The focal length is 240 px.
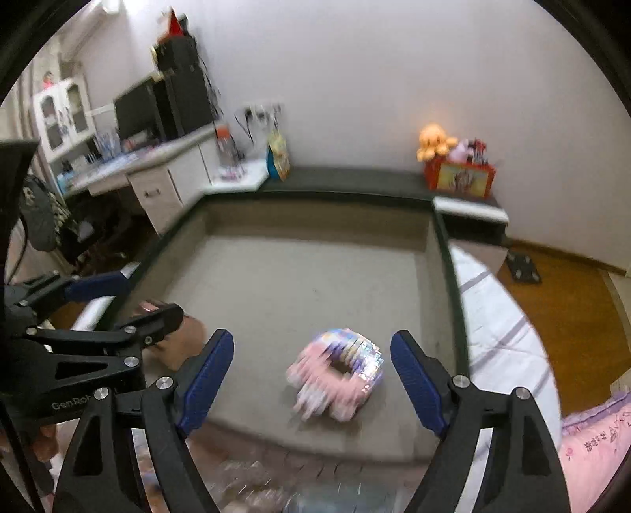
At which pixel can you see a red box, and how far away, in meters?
[462, 178], 0.880 meters

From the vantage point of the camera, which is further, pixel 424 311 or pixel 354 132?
pixel 354 132

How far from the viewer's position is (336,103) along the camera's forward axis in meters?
0.977

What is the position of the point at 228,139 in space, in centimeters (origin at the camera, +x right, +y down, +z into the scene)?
(-44.2, -70.5, 112.7)

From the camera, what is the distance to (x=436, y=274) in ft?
0.600

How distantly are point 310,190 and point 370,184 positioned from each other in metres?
0.887

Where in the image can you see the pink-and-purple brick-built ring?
(337, 373)

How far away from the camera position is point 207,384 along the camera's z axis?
7.7cm

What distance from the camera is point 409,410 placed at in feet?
0.443

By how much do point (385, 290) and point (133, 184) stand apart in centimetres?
124.0

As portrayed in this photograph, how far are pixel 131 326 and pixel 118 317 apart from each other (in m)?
0.114

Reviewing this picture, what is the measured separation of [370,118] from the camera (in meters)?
0.996

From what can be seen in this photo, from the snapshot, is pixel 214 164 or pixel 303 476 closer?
pixel 303 476

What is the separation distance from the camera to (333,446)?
0.125m

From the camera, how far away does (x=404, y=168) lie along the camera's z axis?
44.77 inches

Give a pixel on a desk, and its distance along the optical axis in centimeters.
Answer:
(118, 166), 92.4 centimeters

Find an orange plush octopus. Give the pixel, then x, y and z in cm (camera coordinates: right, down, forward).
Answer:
(434,142), at (53.9, -55.4, 85.0)

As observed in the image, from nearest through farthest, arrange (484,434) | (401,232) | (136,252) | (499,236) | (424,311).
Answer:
(484,434), (424,311), (401,232), (499,236), (136,252)

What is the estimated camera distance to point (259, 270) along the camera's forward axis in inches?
9.67

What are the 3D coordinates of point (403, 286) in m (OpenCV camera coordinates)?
(0.086, 0.015, 0.213)

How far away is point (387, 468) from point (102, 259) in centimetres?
218.2
